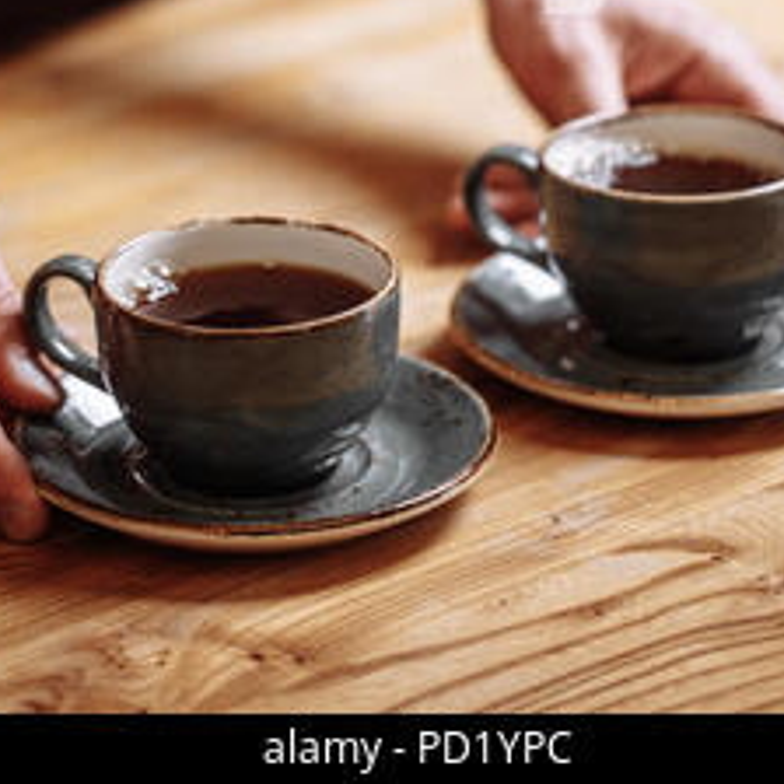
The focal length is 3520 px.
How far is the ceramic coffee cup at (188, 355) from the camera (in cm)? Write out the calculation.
Opposite edges: (28, 344), (400, 344)
Real size ~ 10.8 cm
Apparent size = 400 - 28 = 372 px
Depth = focal length * real size / apparent size = 3520 * 10.8 / 372 = 102.2 cm
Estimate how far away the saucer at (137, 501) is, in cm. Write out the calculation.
Opposite edges: (28, 465), (495, 441)
Real size ~ 14.0 cm
Apparent size = sqrt((495 - 28)**2 + (465 - 441)**2) = 468 px
Depth = focal length * real size / apparent size = 3520 * 14.0 / 468 = 105.3 cm
